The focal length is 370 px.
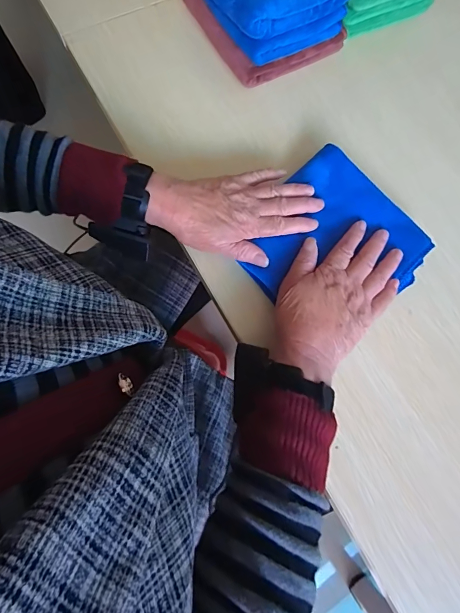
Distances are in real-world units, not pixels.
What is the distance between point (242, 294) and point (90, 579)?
0.261 meters

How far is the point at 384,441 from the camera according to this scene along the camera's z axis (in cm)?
40.8

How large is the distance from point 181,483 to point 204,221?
21.5cm

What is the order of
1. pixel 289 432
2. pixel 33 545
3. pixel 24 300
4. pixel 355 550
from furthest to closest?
pixel 355 550, pixel 289 432, pixel 24 300, pixel 33 545

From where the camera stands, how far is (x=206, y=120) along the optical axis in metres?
0.440

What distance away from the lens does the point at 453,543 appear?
0.412 meters

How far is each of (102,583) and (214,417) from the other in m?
0.347

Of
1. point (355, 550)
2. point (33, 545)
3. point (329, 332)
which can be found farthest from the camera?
point (355, 550)

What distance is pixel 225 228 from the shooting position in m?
0.355

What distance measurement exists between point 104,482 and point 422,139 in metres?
0.528

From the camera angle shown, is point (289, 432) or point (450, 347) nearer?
point (289, 432)

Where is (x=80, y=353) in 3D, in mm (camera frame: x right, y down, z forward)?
(-81, 21, 203)

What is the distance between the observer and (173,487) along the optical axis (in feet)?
0.757

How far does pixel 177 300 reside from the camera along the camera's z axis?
548 mm

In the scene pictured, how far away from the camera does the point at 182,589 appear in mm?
210

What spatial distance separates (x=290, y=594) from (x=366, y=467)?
0.527 feet

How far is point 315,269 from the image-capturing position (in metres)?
0.375

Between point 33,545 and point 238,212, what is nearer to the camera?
point 33,545

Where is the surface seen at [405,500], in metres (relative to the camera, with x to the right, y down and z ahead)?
(0.164, 0.170, 0.406)

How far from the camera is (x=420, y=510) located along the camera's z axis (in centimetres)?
40.8

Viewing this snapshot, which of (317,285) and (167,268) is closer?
(317,285)

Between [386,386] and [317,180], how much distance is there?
0.756ft

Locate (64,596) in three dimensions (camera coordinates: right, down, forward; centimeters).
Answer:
(-6.2, 10.1, 15.9)
